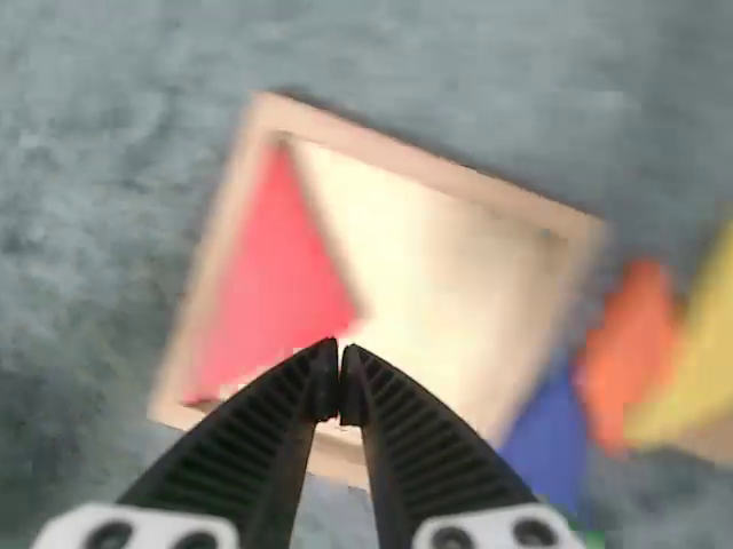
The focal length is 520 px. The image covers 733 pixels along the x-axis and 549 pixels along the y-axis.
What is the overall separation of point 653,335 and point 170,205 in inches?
6.99

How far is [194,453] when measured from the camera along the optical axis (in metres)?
0.088

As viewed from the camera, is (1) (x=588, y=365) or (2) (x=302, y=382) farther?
(1) (x=588, y=365)

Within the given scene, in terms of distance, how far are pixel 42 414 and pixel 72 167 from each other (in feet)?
0.321

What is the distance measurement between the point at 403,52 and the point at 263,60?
0.047 m

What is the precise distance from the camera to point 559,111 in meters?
0.177

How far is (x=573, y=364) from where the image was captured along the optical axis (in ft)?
0.632

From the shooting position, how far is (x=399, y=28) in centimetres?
17.4

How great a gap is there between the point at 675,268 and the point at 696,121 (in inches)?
1.98

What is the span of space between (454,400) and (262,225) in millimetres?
96

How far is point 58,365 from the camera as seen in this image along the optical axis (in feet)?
0.660

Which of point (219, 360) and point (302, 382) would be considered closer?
point (302, 382)

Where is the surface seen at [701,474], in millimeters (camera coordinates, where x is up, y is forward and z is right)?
(-80, 201, 132)

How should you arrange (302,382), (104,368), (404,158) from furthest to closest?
(104,368) → (404,158) → (302,382)

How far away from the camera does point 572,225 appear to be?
0.587 ft

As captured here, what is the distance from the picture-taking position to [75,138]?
18.5cm

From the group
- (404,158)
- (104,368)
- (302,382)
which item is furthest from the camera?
(104,368)

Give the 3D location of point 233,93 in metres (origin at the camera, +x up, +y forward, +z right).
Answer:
(0.060, 0.180, -0.044)

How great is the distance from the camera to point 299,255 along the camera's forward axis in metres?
0.179

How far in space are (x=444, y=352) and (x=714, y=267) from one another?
0.325ft

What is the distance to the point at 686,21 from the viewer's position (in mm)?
170

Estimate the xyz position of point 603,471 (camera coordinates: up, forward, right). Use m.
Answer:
(-0.079, 0.202, 0.094)
